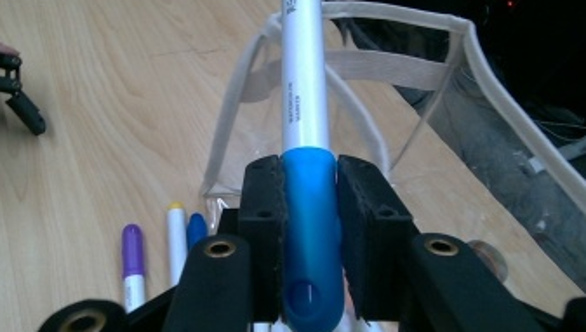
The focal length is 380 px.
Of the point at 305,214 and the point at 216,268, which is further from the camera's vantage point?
the point at 305,214

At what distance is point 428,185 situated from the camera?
0.455m

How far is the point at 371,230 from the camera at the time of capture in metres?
0.073

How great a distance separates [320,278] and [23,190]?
33.5 cm

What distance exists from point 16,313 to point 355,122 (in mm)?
274

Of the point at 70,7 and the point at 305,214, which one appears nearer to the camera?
the point at 305,214

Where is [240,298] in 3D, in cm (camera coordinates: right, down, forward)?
(-0.8, 2.0, 5.7)

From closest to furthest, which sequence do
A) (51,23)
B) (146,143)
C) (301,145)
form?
(301,145) < (146,143) < (51,23)

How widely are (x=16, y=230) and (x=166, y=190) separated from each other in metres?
0.123

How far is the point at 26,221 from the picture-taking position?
11.97 inches

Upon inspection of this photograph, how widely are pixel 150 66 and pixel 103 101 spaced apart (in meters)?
0.079

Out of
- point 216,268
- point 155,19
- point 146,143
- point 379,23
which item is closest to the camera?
point 216,268

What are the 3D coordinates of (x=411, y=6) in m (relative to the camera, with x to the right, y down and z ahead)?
(0.478, -0.649, 1.537)

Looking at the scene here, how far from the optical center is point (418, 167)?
468 mm

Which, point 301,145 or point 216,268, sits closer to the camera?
point 216,268

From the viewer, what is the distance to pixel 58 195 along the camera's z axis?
325mm

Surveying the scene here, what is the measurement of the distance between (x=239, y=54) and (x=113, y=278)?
0.332 meters

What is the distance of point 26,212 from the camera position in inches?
12.12

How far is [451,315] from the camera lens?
0.054 metres

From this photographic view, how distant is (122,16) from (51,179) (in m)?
0.273

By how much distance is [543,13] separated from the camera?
1.581m

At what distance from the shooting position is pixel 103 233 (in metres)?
0.315

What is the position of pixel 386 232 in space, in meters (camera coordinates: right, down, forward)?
(0.018, 0.013, 0.073)
